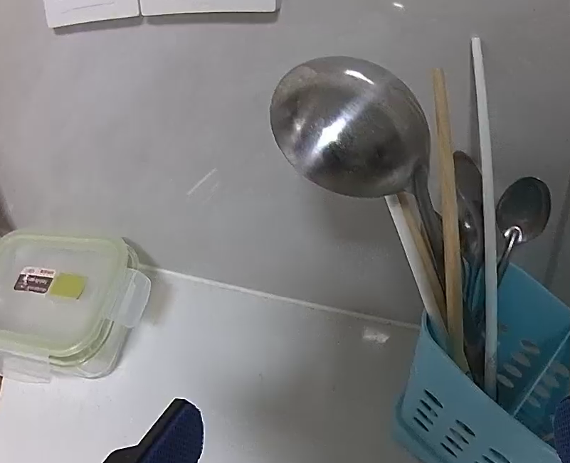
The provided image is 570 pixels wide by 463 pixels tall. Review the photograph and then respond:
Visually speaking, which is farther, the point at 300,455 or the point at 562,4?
the point at 300,455

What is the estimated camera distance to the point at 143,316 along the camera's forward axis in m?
0.378

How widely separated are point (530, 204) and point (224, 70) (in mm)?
188

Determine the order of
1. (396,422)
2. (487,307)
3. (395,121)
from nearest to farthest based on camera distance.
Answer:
(395,121), (487,307), (396,422)

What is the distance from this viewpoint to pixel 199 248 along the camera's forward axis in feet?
1.215

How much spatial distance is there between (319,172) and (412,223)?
0.052 m

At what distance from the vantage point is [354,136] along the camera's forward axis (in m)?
0.149

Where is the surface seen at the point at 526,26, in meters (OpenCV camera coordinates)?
(0.108, -0.103, 0.171)

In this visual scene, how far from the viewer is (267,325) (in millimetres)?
364

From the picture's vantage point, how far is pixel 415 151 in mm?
156

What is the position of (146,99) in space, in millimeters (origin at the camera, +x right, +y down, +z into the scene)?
(-95, -89, 278)

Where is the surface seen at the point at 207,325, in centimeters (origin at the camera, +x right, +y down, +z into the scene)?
(-6.8, 7.8, 36.7)

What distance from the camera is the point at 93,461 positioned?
0.923 ft

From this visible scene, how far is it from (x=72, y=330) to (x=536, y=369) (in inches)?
12.82

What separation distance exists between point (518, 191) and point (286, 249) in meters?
0.181

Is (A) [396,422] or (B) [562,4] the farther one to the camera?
(A) [396,422]

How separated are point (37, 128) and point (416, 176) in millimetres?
325

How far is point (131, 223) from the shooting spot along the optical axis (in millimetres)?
378

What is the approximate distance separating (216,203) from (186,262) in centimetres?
8.9

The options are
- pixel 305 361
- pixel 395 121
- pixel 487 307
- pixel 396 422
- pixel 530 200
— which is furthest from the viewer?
pixel 305 361

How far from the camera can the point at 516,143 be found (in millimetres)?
214

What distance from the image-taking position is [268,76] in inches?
9.48

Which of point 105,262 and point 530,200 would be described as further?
point 105,262
